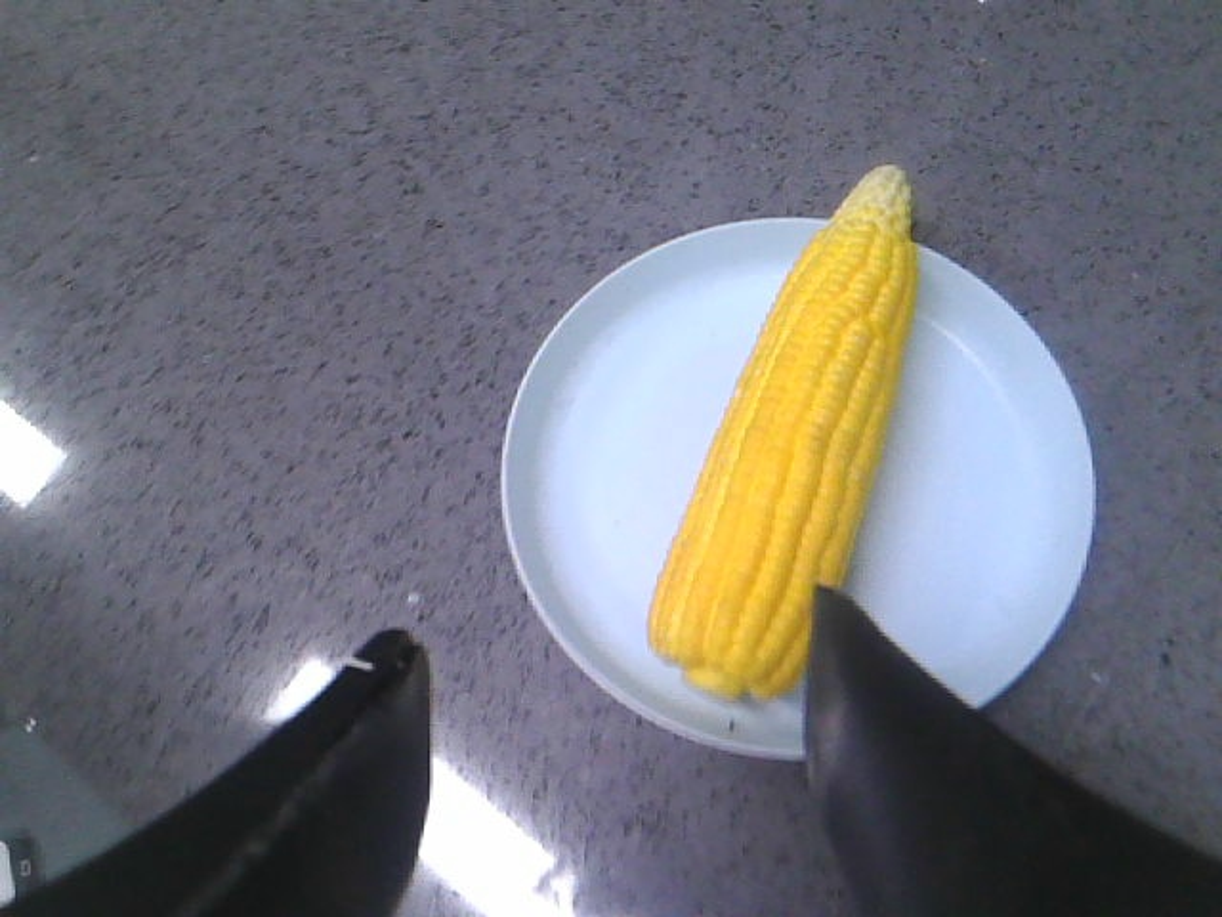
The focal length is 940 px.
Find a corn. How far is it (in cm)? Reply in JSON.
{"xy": [774, 514], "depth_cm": 27.4}
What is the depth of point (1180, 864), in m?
0.065
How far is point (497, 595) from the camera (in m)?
0.320
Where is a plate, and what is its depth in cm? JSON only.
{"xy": [969, 558], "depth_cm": 30.0}
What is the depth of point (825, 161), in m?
0.366
